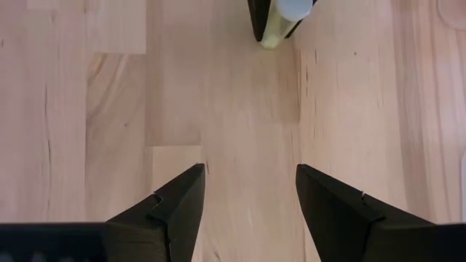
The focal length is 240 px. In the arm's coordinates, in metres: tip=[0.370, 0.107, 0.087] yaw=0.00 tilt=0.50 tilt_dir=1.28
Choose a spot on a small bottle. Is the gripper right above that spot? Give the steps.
Small bottle: at (288, 11)
Going straight down, the gripper lands at: (226, 167)
Error right in the image ≈ 0.034 m
Error up in the image ≈ 0.107 m
Image right, in the arm's axes = (cos(yaw), sin(yaw)) = (cos(0.00), sin(0.00)) = (1.000, 0.000)
Image up, in the arm's axes = (-sin(yaw), cos(yaw)) = (0.000, 1.000)
Move = error right × image right + error up × image up = 0.034 × (1.000, 0.000) + 0.107 × (0.000, 1.000) = (0.034, 0.107) m
Goal = tip + move = (0.370, 0.107) + (0.034, 0.107) = (0.404, 0.214) m
Length of the move = √(0.034² + 0.107²) = 0.112 m
Lined up (within 0.02 m)? 0.112 ≥ 0.02, so no
